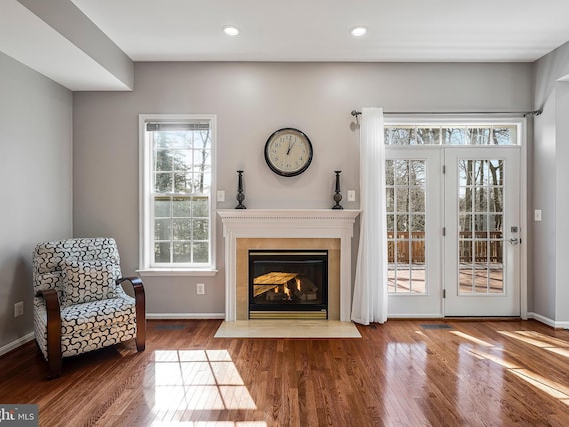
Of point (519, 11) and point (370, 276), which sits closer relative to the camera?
point (519, 11)

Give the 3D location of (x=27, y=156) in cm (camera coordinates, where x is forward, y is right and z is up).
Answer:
(341, -241, 53)

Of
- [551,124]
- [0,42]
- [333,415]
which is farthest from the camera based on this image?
[551,124]

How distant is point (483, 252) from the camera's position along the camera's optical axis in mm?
4061

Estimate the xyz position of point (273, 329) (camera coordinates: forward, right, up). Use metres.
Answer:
(3.69, -0.11, -1.19)

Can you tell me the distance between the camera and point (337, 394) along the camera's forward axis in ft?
7.86

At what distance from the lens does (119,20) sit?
3.14 meters

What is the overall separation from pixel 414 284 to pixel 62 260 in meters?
3.55

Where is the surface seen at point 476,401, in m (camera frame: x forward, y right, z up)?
(2.30, 1.23, -1.21)

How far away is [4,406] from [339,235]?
3.06 meters

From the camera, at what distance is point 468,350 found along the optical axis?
314 cm

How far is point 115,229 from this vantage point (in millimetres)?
4048

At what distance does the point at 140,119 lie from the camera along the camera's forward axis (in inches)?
159

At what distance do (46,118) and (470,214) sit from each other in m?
4.61

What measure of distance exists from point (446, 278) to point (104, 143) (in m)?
4.13

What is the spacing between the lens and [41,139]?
3590 mm

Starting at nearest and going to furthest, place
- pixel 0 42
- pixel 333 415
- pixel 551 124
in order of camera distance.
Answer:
pixel 333 415, pixel 0 42, pixel 551 124

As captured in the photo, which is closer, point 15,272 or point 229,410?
point 229,410

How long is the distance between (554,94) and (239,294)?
393 centimetres

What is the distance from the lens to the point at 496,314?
13.3ft

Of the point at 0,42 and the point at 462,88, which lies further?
the point at 462,88

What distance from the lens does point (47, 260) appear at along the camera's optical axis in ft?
10.3

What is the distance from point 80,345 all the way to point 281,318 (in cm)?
196
